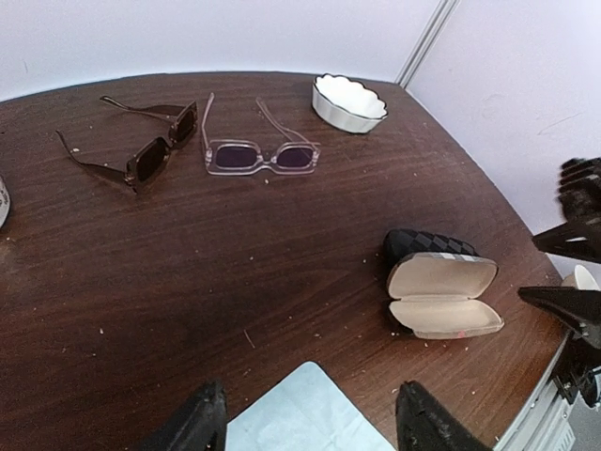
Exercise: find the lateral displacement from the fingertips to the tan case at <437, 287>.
Right 143 millimetres
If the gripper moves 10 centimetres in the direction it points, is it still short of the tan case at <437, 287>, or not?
Yes
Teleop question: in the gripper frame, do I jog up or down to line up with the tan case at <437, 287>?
Down
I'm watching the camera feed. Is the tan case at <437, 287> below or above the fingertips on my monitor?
Above
